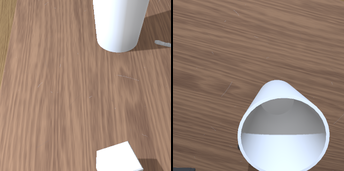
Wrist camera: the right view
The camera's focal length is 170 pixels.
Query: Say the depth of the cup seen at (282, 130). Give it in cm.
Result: 22.7 cm
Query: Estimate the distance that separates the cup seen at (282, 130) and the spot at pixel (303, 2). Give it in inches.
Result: 6.9 in
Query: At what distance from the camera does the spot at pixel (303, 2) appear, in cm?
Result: 22.8 cm
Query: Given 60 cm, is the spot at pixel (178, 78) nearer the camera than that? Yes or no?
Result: yes
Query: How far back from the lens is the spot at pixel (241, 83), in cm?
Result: 26.1 cm
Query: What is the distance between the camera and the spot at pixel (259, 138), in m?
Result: 0.198 m
